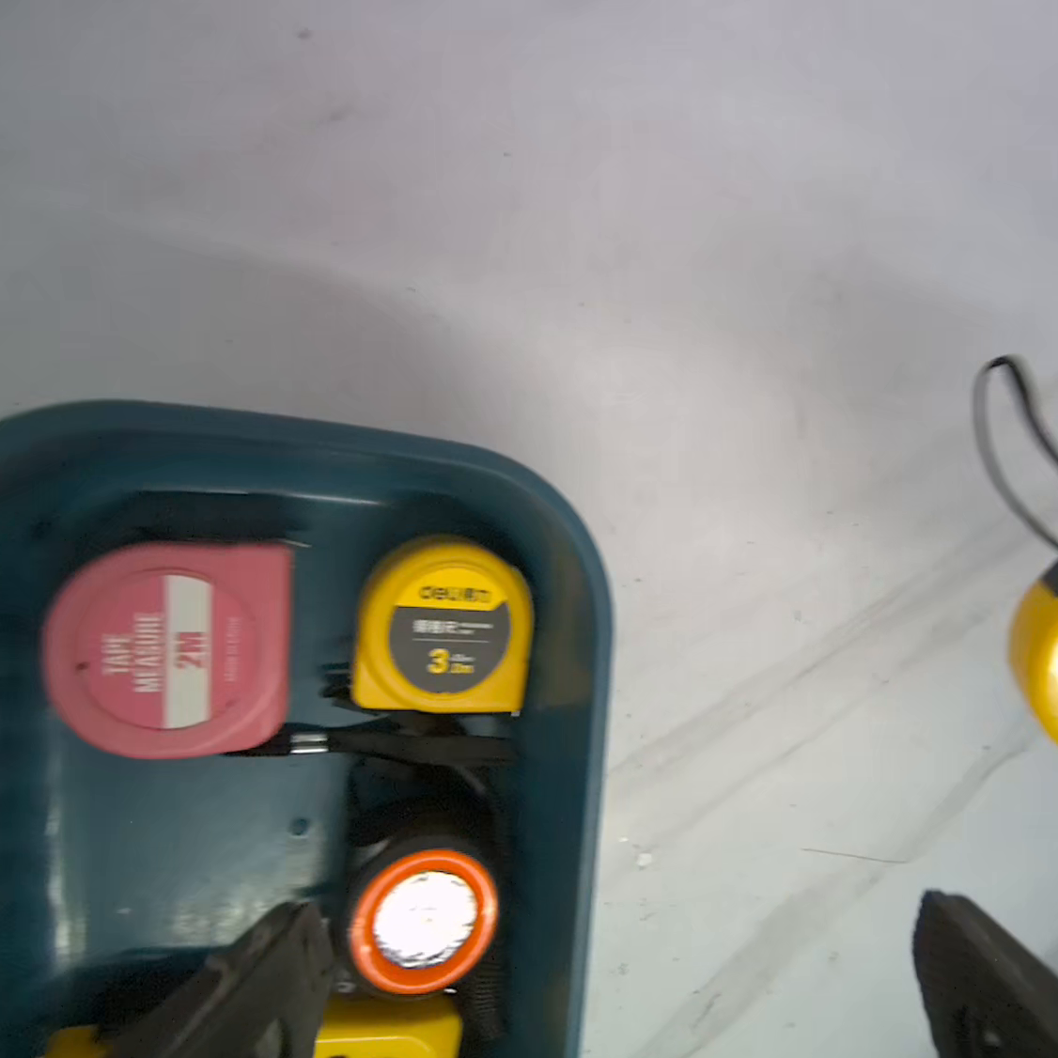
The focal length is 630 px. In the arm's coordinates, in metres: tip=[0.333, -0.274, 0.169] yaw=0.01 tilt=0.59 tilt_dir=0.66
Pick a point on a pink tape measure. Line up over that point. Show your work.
Pink tape measure: pixel (167, 624)
Where the gripper would land: (418, 691)
Offset right in the image ≈ -0.065 m
Offset up in the image ≈ 0.027 m
Image right, in the arm's axes = (cos(yaw), sin(yaw)) = (cos(0.01), sin(0.01)) = (1.000, 0.010)
Image up, in the arm's axes = (-sin(yaw), cos(yaw)) = (-0.010, 1.000)
Move = offset right × image right + offset up × image up = -0.065 × (1.000, 0.010) + 0.027 × (-0.010, 1.000) = (-0.065, 0.026) m
New position = tip + move = (0.333, -0.274) + (-0.065, 0.026) = (0.268, -0.248) m
Distance to move = √((-0.065)² + 0.026²) = 0.070 m
Already lined up (within 0.02 m)? 0.070 ≥ 0.02, so no
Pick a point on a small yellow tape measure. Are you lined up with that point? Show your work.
Small yellow tape measure: pixel (443, 604)
Where the gripper would land: (418, 691)
Offset right in the image ≈ 0.008 m
Offset up in the image ≈ 0.026 m
Image right, in the arm's axes = (cos(yaw), sin(yaw)) = (cos(0.01), sin(0.01)) = (1.000, 0.010)
Image up, in the arm's axes = (-sin(yaw), cos(yaw)) = (-0.010, 1.000)
Move = offset right × image right + offset up × image up = 0.008 × (1.000, 0.010) + 0.026 × (-0.010, 1.000) = (0.008, 0.026) m
New position = tip + move = (0.333, -0.274) + (0.008, 0.026) = (0.341, -0.248) m
Distance to move = √(0.008² + 0.026²) = 0.027 m
Lined up (within 0.02 m)? 0.027 ≥ 0.02, so no
